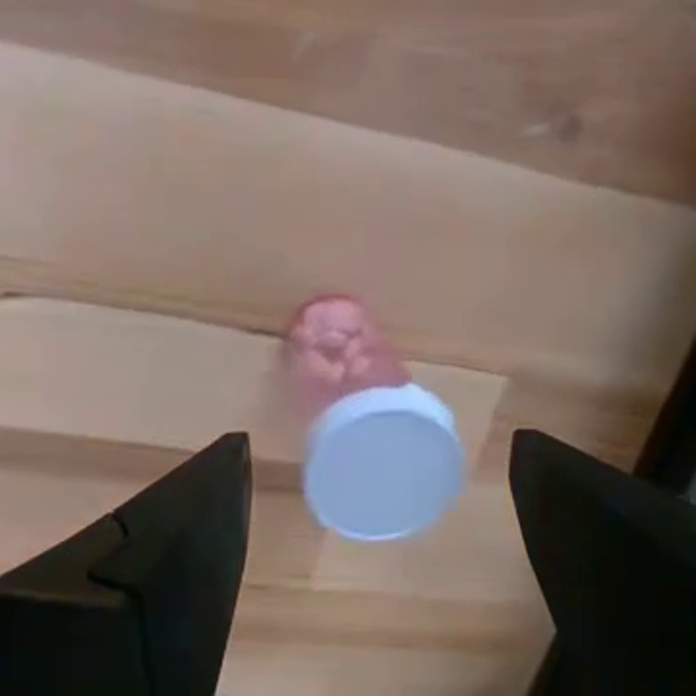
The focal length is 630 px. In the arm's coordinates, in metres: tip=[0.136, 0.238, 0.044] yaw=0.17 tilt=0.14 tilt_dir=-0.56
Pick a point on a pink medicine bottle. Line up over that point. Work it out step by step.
Pink medicine bottle: pixel (366, 445)
Going straight down, the gripper lands at: (391, 454)
Offset right in the picture ≈ -0.006 m
Offset up in the picture ≈ 0.007 m
Picture right, in the arm's axes = (cos(yaw), sin(yaw)) = (cos(0.17), sin(0.17)) = (0.986, 0.169)
Picture up, in the arm's axes = (-sin(yaw), cos(yaw)) = (-0.169, 0.986)
Move = offset right · picture right + offset up · picture up = -0.006 · (0.986, 0.169) + 0.007 · (-0.169, 0.986) = (-0.007, 0.006) m
Goal = tip + move = (0.136, 0.238) + (-0.007, 0.006) = (0.129, 0.244) m
Length of the move = √((-0.007)² + 0.006²) = 0.009 m
Lined up already (within 0.02 m)? 0.009 < 0.02, so yes
